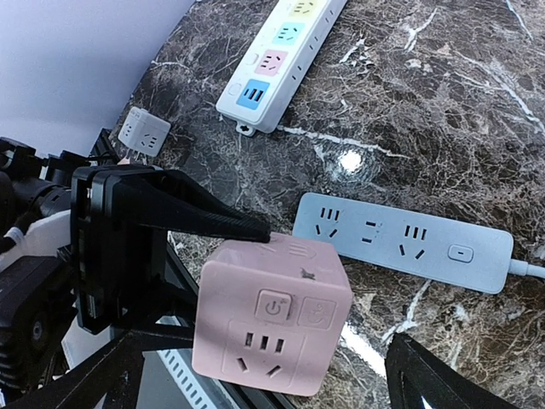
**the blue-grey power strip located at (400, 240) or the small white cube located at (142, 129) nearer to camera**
It's the blue-grey power strip.

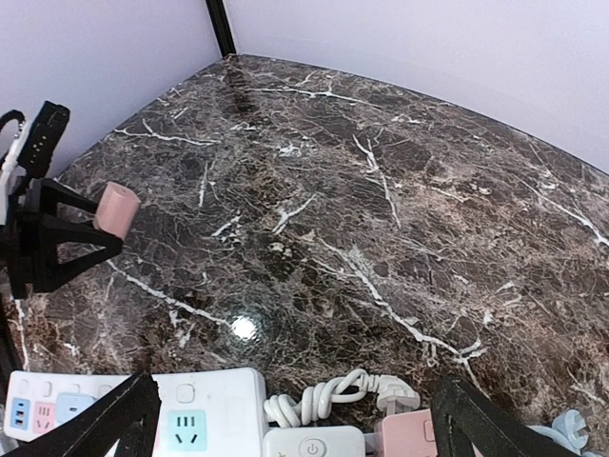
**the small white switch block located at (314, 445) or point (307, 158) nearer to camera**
It's the small white switch block located at (314, 445).

